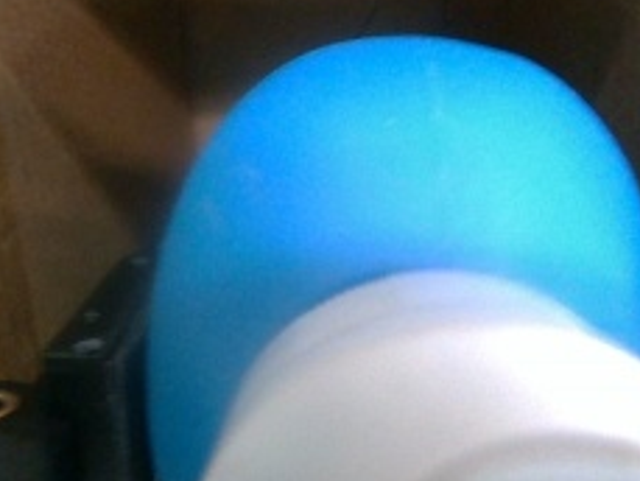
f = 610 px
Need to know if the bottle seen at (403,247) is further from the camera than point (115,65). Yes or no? no
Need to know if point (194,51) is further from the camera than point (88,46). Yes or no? yes
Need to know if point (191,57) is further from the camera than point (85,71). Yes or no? yes
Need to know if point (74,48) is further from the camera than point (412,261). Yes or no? yes
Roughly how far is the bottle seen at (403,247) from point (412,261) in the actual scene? 2 millimeters
